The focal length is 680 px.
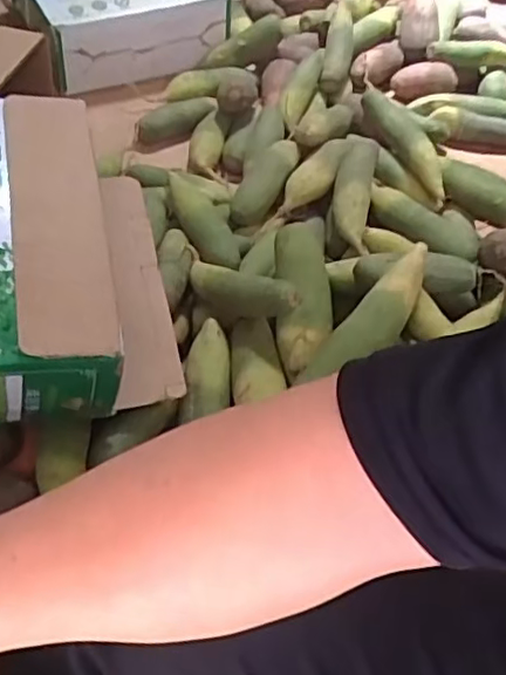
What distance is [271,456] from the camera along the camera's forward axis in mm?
242

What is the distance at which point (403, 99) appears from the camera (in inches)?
55.30

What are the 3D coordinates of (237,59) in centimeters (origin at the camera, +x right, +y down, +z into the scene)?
(-3.1, -55.0, 134.6)

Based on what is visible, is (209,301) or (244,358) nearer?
(244,358)

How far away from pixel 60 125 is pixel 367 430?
661 mm

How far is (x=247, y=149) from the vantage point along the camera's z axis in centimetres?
118.5

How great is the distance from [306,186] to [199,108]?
1.146ft

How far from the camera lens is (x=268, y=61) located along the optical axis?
1.389 metres

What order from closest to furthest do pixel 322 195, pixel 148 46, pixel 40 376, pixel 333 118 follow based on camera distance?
pixel 40 376, pixel 322 195, pixel 333 118, pixel 148 46

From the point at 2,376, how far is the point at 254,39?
0.953 meters

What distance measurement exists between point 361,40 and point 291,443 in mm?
1361

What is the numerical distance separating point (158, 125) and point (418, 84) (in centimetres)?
54.4

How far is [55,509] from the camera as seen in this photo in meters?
0.254

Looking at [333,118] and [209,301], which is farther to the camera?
[333,118]

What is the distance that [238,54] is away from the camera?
133.6 centimetres

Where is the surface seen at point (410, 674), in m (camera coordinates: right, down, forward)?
(0.075, 0.160, 0.328)

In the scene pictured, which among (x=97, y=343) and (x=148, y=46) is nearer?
(x=97, y=343)

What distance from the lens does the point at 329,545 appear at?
24.7 cm

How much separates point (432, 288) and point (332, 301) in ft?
0.437

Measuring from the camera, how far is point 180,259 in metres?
0.937

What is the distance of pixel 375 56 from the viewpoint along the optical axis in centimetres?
138.7

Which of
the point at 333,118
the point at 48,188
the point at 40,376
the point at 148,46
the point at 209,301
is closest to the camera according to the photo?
the point at 40,376

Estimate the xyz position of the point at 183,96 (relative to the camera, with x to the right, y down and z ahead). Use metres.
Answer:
(-0.134, -0.461, 1.301)
